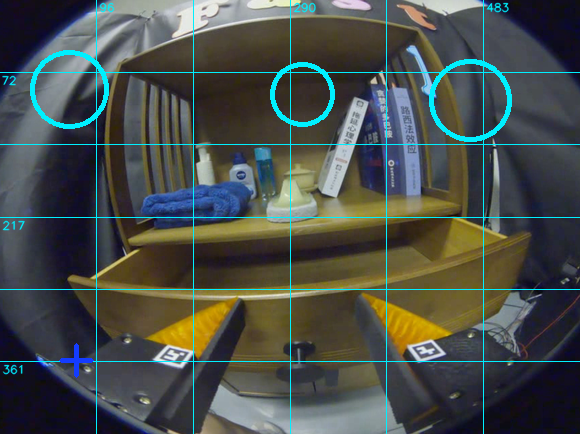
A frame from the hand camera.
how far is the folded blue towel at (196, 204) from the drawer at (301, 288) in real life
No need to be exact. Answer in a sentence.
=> A straight line from the drawer at (301, 288) to the folded blue towel at (196, 204) would be 25 cm long.
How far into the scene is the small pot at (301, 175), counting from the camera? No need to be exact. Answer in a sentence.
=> Along the camera's viewing axis, the small pot at (301, 175) is 50 cm out.
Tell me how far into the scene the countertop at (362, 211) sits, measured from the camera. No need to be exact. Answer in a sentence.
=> The camera is separated from the countertop at (362, 211) by 32 cm.
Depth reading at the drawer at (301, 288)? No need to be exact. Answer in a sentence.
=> In camera coordinates, the drawer at (301, 288) has a depth of 15 cm.
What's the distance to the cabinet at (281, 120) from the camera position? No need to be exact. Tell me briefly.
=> The cabinet at (281, 120) sits 57 cm from the camera.
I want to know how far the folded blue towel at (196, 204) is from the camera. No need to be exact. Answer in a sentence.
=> The camera's distance to the folded blue towel at (196, 204) comes out to 33 cm.
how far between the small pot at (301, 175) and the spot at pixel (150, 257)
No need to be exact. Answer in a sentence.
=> distance from the small pot at (301, 175) to the spot at pixel (150, 257) is roughly 37 cm
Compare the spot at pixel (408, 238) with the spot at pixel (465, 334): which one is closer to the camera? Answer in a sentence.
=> Comparing how far the spot at pixel (408, 238) and the spot at pixel (465, 334) are from the camera, the nearer is the spot at pixel (465, 334).
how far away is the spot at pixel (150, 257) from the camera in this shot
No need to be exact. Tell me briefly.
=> The depth of the spot at pixel (150, 257) is 32 cm.
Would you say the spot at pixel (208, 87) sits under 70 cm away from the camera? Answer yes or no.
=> Yes
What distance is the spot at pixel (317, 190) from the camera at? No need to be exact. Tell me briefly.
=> The spot at pixel (317, 190) sits 57 cm from the camera.
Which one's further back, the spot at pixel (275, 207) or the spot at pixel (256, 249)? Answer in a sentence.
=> Ranking the spot at pixel (275, 207) and the spot at pixel (256, 249) by depth, the farther comes out as the spot at pixel (256, 249).
